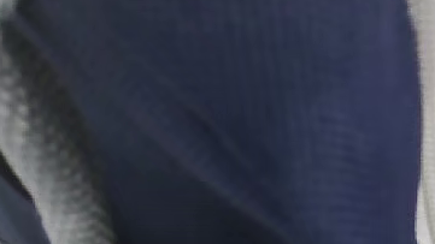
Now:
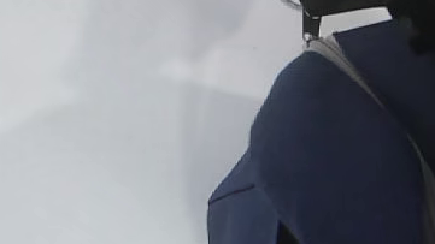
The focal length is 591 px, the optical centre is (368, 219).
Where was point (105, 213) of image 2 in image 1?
out of view
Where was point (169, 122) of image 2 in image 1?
out of view
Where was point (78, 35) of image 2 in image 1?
out of view
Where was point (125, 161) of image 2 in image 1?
out of view
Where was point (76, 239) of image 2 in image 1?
out of view
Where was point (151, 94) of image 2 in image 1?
out of view
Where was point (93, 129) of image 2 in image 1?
out of view
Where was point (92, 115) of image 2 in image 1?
out of view
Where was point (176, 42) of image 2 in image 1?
out of view
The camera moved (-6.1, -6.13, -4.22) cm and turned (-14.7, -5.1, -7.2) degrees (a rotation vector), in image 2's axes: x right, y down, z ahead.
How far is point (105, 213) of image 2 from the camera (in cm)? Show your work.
Same point in image 1: out of view, so can't triangulate
Depth by eye ~ 34.9 cm
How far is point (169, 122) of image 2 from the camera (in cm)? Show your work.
Same point in image 1: out of view, so can't triangulate
Depth by eye ~ 35.9 cm
